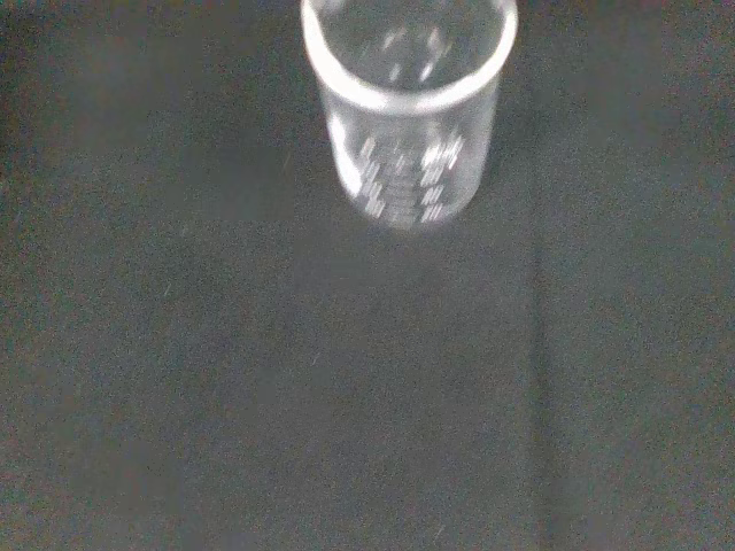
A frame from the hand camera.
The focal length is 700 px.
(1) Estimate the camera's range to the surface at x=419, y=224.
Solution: 238 millimeters.
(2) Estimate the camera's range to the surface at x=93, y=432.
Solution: 224 millimeters.
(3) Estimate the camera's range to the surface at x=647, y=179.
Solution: 245 millimeters.
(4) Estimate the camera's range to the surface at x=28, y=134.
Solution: 268 millimeters.
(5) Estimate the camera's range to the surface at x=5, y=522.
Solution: 215 millimeters.
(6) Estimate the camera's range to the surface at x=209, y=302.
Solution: 238 millimeters.
